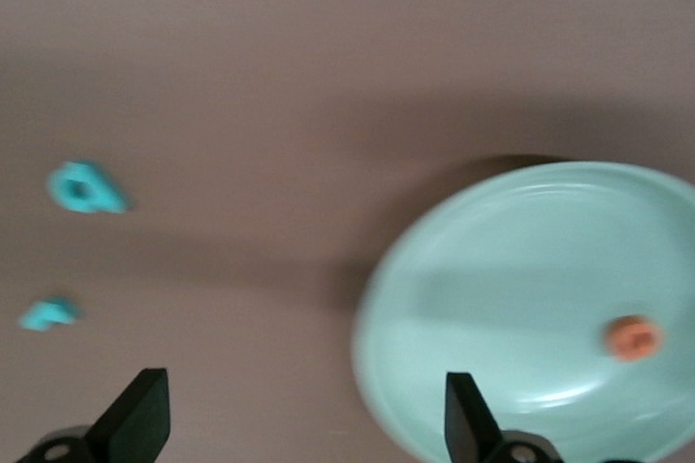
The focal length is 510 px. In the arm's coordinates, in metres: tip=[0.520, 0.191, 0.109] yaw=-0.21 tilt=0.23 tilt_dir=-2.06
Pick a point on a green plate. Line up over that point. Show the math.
Green plate: at (504, 288)
Where the gripper would land: (335, 244)
Gap right in the picture: about 0.091 m
Gap up in the picture: about -0.023 m
Picture right, in the arm's axes = (cos(yaw), sin(yaw)) = (cos(-0.21), sin(-0.21)) = (0.978, -0.208)
Picture up, in the arm's axes = (-sin(yaw), cos(yaw)) = (0.208, 0.978)
Move = gap right * picture right + gap up * picture up = 0.091 * (0.978, -0.208) + (-0.023) * (0.208, 0.978) = (0.084, -0.041) m
Goal = tip + move = (0.520, 0.191) + (0.084, -0.041) = (0.604, 0.150) m
Length of the move = sqrt(0.084^2 + (-0.041)^2) = 0.093 m
Lined up before the move (within 0.02 m)? 0.093 >= 0.02, so no
